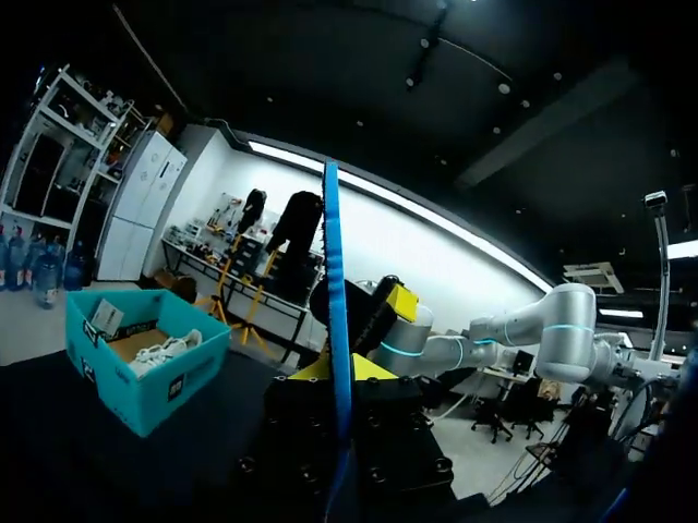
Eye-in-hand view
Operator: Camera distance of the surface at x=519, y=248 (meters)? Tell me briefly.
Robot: Estimated at 3.09 m.
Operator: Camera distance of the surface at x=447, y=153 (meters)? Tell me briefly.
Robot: Estimated at 2.67 m.
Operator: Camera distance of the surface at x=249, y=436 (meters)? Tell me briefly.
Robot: Estimated at 0.38 m.
